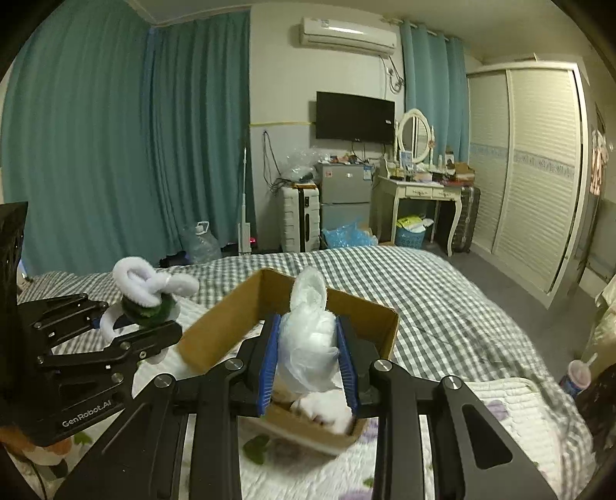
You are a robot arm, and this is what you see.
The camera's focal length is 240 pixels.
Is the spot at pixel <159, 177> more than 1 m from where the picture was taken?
yes

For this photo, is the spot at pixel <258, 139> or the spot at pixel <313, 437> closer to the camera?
the spot at pixel <313, 437>

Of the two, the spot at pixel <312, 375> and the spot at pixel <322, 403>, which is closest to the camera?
the spot at pixel <312, 375>

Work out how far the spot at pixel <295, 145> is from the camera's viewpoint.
1.85 m

